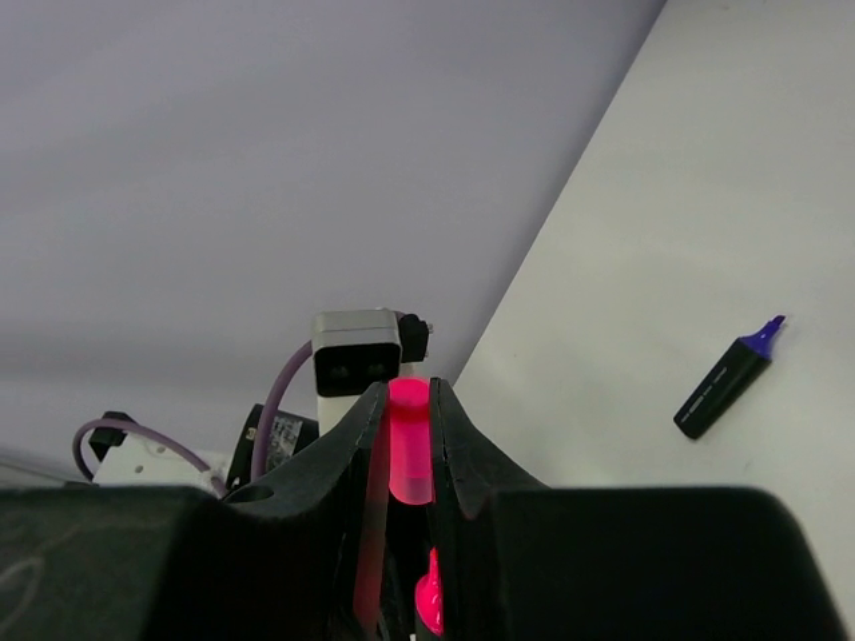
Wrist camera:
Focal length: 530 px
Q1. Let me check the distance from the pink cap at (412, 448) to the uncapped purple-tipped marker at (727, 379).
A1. Straight line: 27.7 cm.

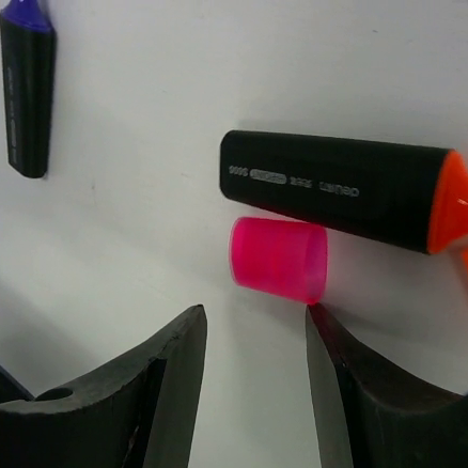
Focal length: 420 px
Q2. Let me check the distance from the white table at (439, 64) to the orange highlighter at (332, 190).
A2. Straight line: 4.2 cm.

